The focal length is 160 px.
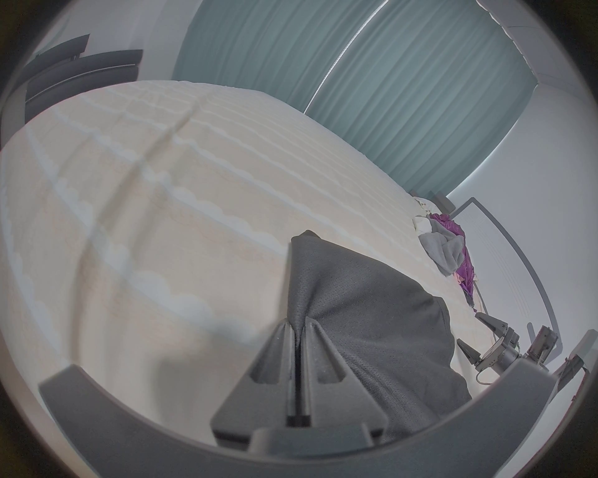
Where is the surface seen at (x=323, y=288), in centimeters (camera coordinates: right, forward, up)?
(1.9, 12.0, -3.8)

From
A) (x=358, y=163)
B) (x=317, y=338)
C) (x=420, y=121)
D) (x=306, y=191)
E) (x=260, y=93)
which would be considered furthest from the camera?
(x=420, y=121)

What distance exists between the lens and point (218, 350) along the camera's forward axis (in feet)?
0.24

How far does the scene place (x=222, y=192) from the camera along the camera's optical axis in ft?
0.48

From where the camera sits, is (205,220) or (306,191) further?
(306,191)

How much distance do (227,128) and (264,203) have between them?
193mm

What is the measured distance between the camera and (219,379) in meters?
0.06

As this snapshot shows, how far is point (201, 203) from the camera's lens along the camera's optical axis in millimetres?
127

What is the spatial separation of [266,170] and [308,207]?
0.08 metres

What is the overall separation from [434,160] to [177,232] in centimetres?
195.3

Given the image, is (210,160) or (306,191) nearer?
(210,160)

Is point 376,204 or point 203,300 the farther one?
point 376,204

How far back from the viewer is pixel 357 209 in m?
0.29

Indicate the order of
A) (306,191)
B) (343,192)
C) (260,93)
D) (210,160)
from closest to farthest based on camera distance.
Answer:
1. (210,160)
2. (306,191)
3. (343,192)
4. (260,93)

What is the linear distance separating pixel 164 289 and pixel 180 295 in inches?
0.42

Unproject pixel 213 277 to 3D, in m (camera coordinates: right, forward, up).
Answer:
(-0.056, 0.097, -0.025)

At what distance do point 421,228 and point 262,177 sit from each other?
54.2 centimetres

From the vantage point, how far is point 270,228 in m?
0.15

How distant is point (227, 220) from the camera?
0.13 meters

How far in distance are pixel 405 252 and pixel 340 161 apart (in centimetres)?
33.7

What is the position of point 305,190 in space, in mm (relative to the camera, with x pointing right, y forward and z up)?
(10, 231, 72)

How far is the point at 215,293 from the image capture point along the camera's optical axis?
0.09 meters

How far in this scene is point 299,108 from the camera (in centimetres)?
117.5
